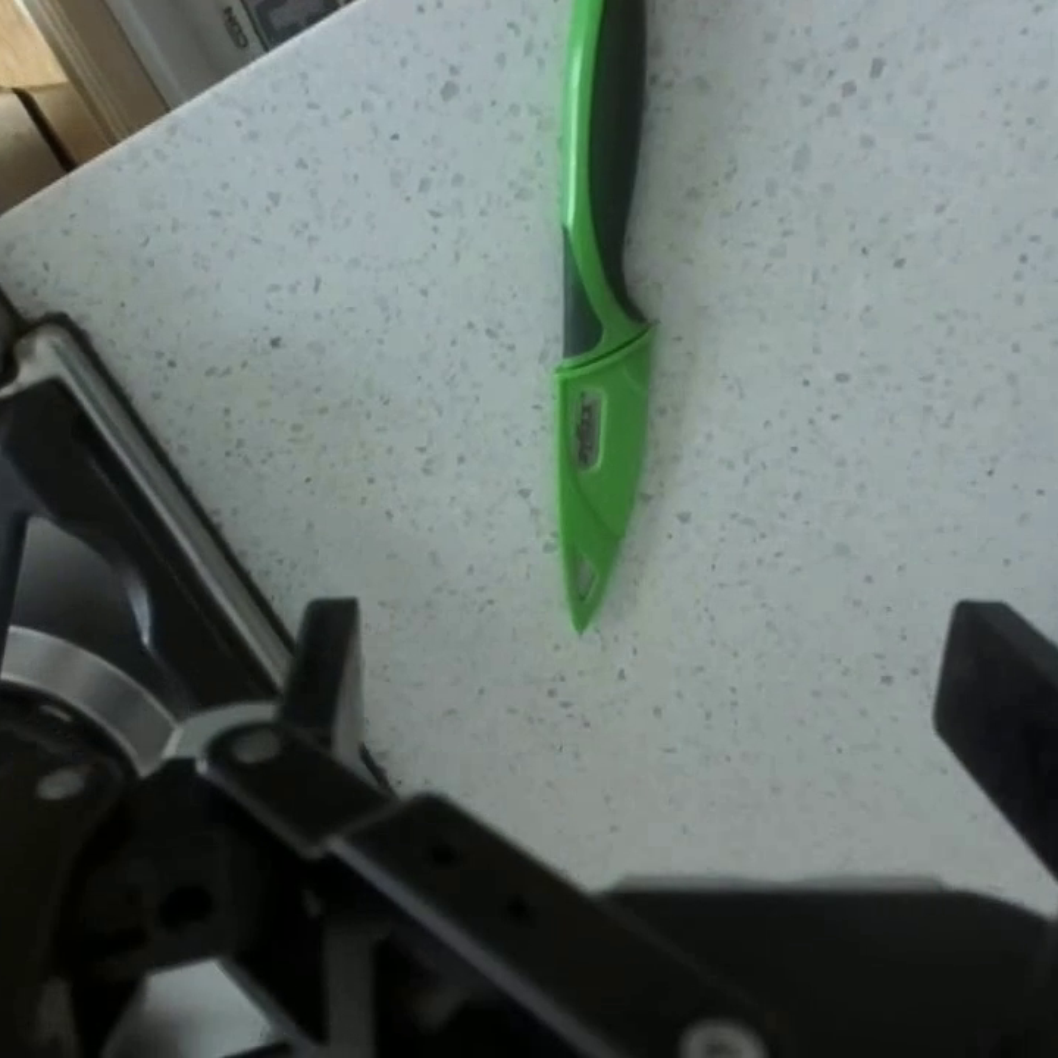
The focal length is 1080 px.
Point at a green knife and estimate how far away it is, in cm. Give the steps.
Pixel: (610, 146)
Edge pixels: (564, 314), (643, 317)
Span in the image = sqrt((643 - 564)**2 + (317 - 314)**2) = 79 px
Actual span ~ 2.3 cm
Distance = focal length * actual span / span in the image = 1080 * 2.3 / 79 = 31.4 cm
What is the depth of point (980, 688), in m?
0.149
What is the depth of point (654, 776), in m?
0.386
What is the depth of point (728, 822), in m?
0.392
